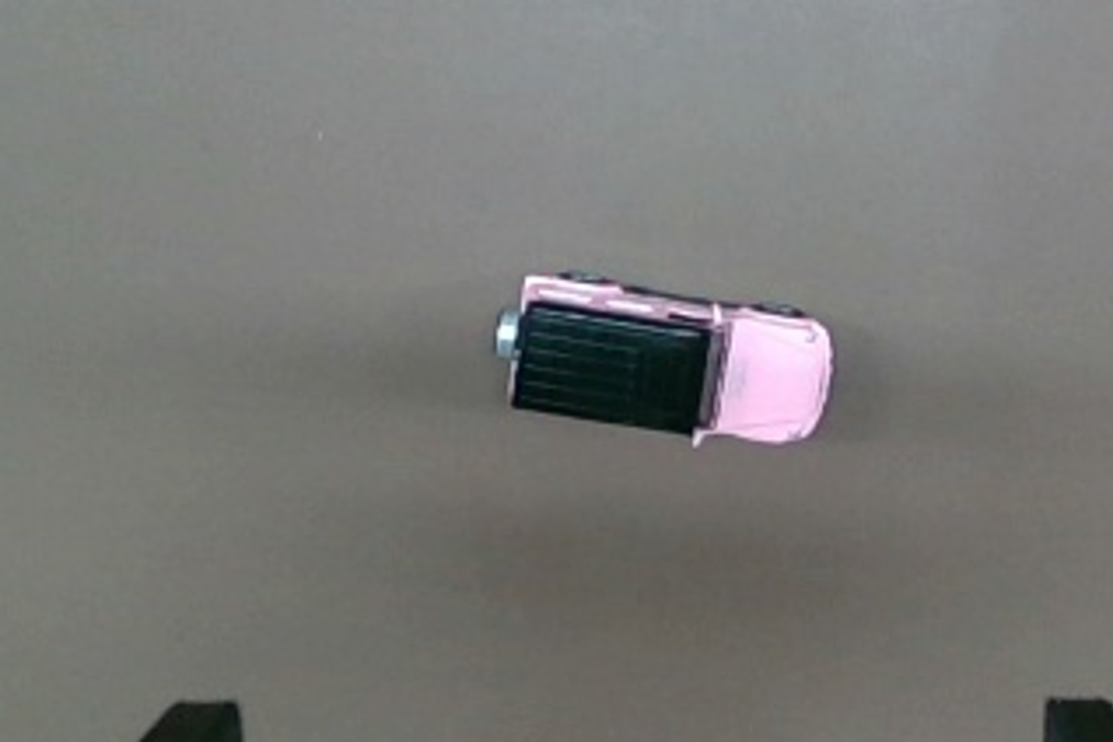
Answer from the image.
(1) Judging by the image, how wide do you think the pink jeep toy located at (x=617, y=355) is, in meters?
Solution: 0.051 meters.
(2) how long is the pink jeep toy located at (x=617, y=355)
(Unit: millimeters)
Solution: 129 millimeters.
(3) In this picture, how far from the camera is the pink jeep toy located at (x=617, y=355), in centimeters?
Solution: 51.1 centimeters.
